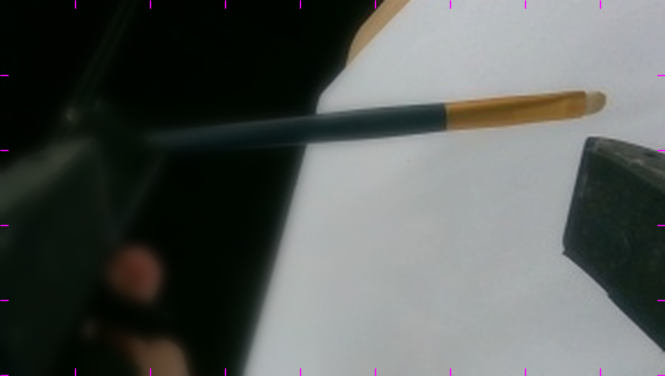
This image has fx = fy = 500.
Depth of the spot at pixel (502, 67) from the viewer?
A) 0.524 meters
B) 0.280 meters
B) 0.280 meters
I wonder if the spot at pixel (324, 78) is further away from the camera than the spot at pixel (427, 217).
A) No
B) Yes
B) Yes
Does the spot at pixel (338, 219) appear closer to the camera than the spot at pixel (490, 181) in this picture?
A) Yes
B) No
B) No
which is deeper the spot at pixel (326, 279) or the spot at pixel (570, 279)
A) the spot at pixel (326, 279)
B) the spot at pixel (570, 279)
A) the spot at pixel (326, 279)
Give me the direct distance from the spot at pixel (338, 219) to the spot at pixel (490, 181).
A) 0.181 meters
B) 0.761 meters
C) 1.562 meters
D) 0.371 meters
A) 0.181 meters
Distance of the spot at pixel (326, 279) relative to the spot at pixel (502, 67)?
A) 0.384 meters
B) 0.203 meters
B) 0.203 meters
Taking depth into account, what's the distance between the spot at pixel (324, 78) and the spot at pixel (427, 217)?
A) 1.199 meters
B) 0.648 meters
A) 1.199 meters
